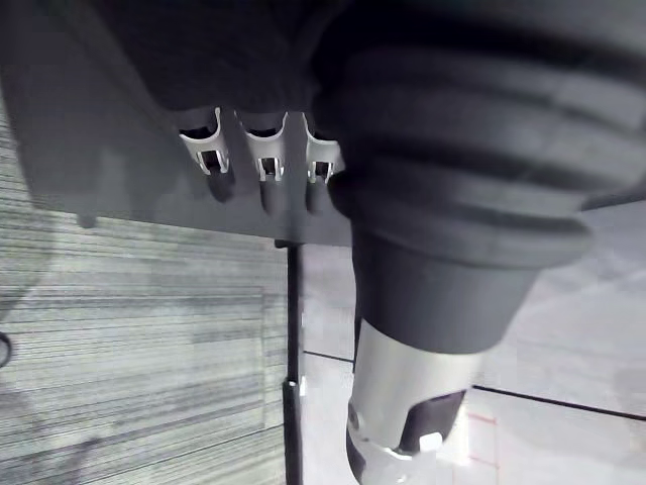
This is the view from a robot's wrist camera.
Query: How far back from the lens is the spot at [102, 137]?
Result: 8.0 inches.
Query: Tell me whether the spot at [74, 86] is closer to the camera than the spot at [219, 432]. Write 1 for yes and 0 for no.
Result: 1
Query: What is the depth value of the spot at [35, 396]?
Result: 18.4 inches from the camera.
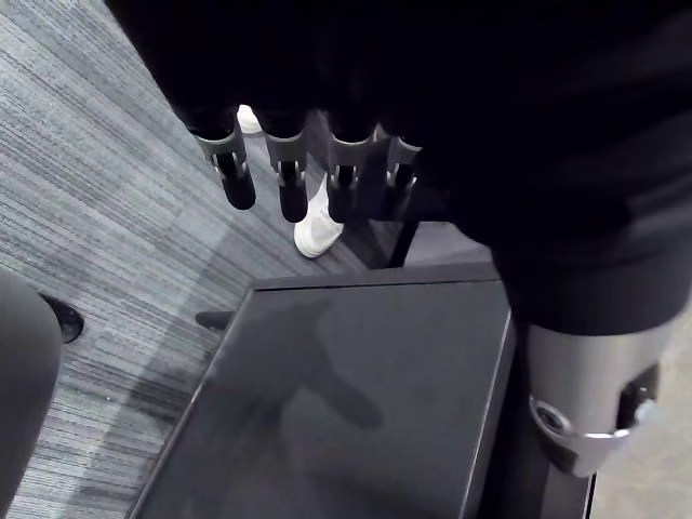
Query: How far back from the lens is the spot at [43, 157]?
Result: 18.6 inches.
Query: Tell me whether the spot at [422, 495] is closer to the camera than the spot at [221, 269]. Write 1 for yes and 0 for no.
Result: 1
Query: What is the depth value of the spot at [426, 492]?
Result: 6.3 inches from the camera.
